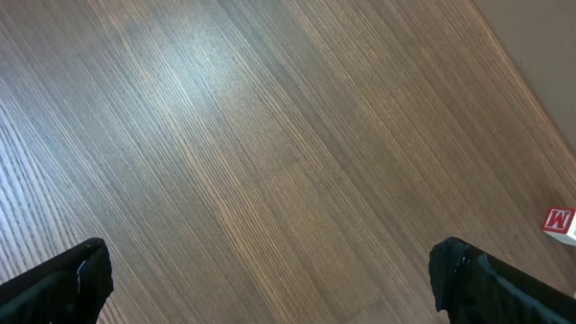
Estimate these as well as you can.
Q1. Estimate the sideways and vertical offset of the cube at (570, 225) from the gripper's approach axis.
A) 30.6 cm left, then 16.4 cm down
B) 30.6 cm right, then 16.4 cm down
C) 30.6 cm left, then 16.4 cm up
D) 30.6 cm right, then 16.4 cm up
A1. B

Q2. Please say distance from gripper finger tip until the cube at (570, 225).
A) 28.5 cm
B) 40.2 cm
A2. B

